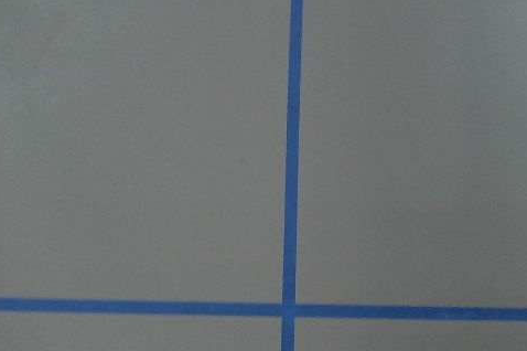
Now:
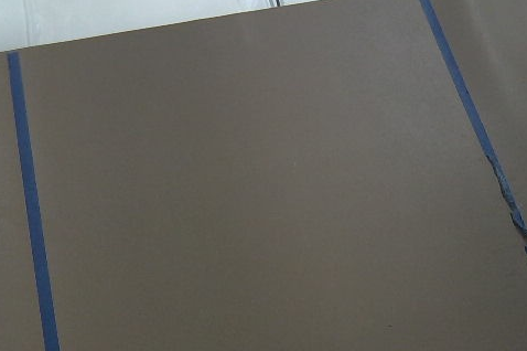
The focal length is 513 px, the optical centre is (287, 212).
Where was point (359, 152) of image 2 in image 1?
out of view
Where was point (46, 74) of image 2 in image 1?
out of view
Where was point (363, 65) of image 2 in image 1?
out of view
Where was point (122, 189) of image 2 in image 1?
[381, 4]
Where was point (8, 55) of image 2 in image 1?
out of view
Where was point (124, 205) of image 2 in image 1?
[379, 20]
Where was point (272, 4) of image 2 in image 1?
out of view
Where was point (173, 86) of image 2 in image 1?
out of view
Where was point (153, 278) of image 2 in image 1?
[394, 98]
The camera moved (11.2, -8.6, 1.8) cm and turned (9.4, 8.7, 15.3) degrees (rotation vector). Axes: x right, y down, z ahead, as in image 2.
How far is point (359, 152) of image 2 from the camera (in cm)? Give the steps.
Same point in image 1: out of view, so can't triangulate
Estimated depth ≈ 46.5 cm
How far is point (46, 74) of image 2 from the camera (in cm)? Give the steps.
Same point in image 1: out of view, so can't triangulate
Estimated depth ≈ 45.7 cm
